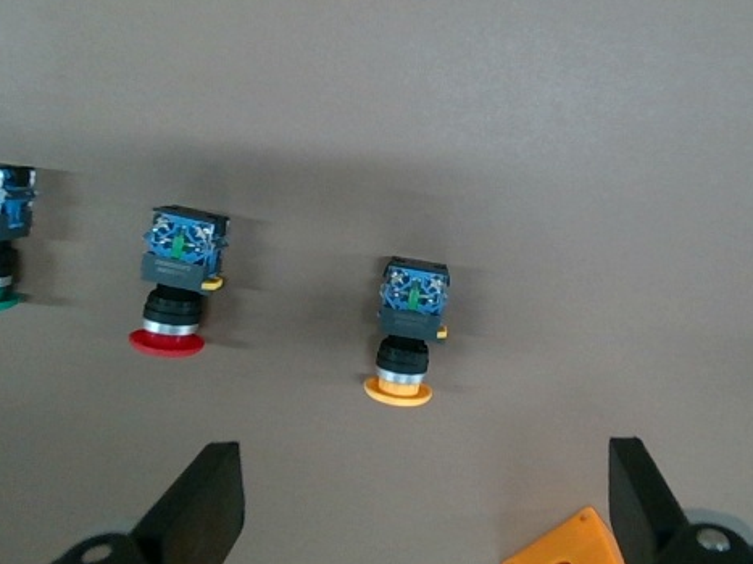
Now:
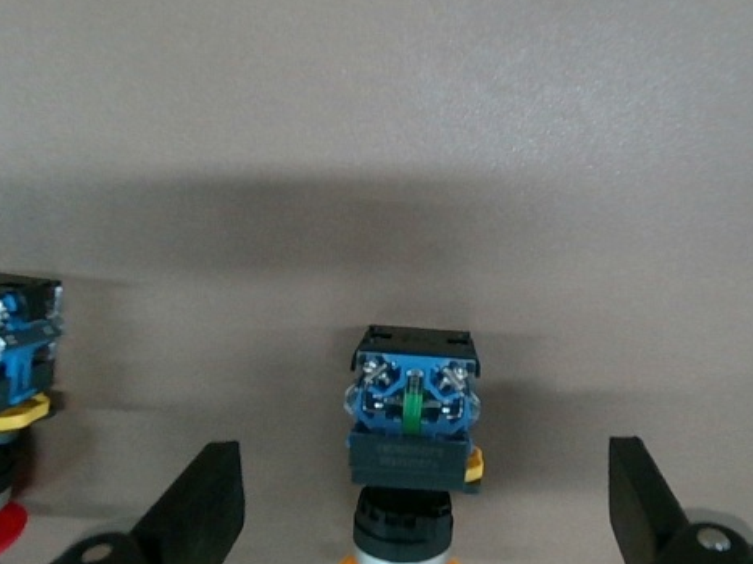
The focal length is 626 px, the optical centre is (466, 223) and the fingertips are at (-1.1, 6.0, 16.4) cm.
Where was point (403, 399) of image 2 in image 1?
[409, 292]
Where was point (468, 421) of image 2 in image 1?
[441, 306]
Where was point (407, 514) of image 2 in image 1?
[405, 350]
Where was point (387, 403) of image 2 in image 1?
[401, 294]
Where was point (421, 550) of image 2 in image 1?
[411, 369]
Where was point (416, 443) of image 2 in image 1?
[414, 315]
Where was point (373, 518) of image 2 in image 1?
[388, 351]
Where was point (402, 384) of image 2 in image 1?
[409, 284]
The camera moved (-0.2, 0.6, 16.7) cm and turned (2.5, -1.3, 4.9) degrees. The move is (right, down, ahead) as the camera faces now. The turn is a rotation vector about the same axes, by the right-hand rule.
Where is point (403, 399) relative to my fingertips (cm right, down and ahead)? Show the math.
Match in image 1: (409, 292)
Lens distortion: small
Corrected for the turn = (409, 292) rotated by (-2.5, 1.3, -4.9) degrees = (430, 324)
Parallax in y = 324 - 399 = -75 px
Pixels from centre = 324 - 223 = 101 px
Depth = (focal length * move down - pixels from centre * move ahead) / parallax = (626 * 0.6 - 101 * 16.7) / (-75) = (375.6 - 1686.7) / (-75) = -1311.1 / (-75) = 17.5 cm
Right of the camera = (x - centre x) * depth / focal length = (403 - 466) * 17.5 / 626 = -1.8 cm
Down from the camera = (y - centre y) * depth / focal length = (399 - 223) * 17.5 / 626 = 4.9 cm
Offset = (right, down, depth) - fingertips = (-1.8, 4.9, 17.5) - (-1.1, 6.0, 16.4) = (-0.7, -1.1, 1.1) cm
Would closing now pinch that exact spot? maybe
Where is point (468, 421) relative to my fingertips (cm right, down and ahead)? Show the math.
Match in image 1: (441, 306)
Lens distortion: small
Corrected for the turn = (441, 306) rotated by (-2.5, 1.3, -4.9) degrees = (463, 335)
Parallax in y = 335 - 421 = -86 px
Pixels from centre = 335 - 223 = 112 px
Depth = (focal length * move down - pixels from centre * move ahead) / parallax = (626 * 0.6 - 112 * 16.7) / (-86) = (375.6 - 1870.4) / (-86) = -1494.8 / (-86) = 17.4 cm
Right of the camera = (x - centre x) * depth / focal length = (468 - 466) * 17.4 / 626 = 0.1 cm
Down from the camera = (y - centre y) * depth / focal length = (421 - 223) * 17.4 / 626 = 5.5 cm
Offset = (right, down, depth) - fingertips = (0.1, 5.5, 17.4) - (-1.1, 6.0, 16.4) = (1.2, -0.5, 1.0) cm
Would closing now pinch that exact spot? maybe
